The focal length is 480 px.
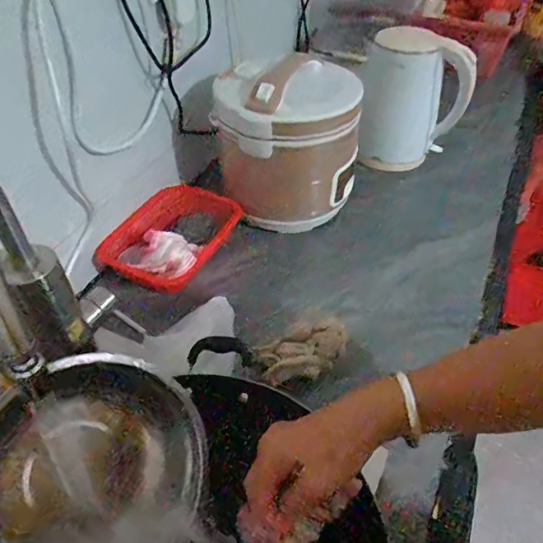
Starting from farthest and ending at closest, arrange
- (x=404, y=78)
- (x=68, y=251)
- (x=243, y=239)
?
(x=404, y=78), (x=243, y=239), (x=68, y=251)

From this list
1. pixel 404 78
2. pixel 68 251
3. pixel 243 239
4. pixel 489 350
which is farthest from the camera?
pixel 404 78

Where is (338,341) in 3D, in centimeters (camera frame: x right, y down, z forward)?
(8.4, 8.8, 60.4)

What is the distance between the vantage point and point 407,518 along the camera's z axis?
395 millimetres

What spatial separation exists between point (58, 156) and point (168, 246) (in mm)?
182

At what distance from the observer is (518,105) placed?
827 millimetres

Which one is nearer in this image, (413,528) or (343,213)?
(413,528)

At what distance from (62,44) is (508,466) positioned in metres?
0.677

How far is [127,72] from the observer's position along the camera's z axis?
63.9 centimetres

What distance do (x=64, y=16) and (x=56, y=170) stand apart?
0.173 m

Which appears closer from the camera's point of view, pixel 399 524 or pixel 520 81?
pixel 399 524

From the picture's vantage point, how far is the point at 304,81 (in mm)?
730

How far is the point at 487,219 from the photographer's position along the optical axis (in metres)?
0.996

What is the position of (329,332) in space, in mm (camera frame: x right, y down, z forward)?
(74, 78, 610)

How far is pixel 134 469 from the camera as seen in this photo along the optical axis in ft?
1.463

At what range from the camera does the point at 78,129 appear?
0.593 m

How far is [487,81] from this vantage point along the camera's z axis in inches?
33.13

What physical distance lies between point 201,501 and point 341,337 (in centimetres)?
26.3

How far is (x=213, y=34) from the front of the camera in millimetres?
798

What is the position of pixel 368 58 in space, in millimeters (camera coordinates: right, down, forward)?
(204, -445, 1005)

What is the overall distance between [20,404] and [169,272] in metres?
0.280

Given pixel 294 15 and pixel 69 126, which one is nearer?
pixel 69 126

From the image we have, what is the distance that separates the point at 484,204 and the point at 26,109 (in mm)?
828
